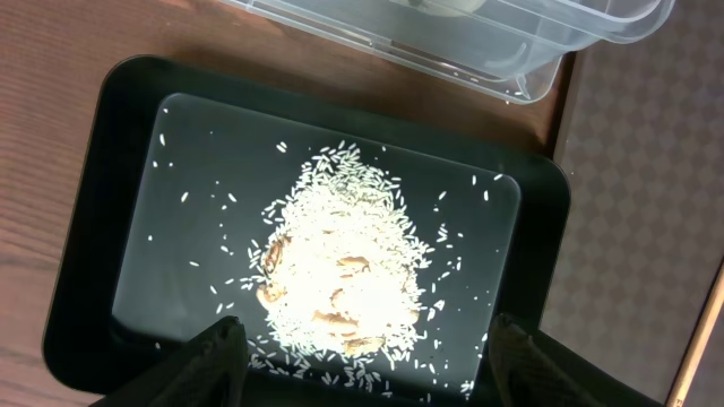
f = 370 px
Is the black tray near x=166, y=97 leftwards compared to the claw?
Yes.
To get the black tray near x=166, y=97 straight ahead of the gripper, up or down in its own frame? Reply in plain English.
You'd move up.
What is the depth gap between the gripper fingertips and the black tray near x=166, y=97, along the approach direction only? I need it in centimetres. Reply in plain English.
The black tray near x=166, y=97 is 16.7 centimetres ahead.
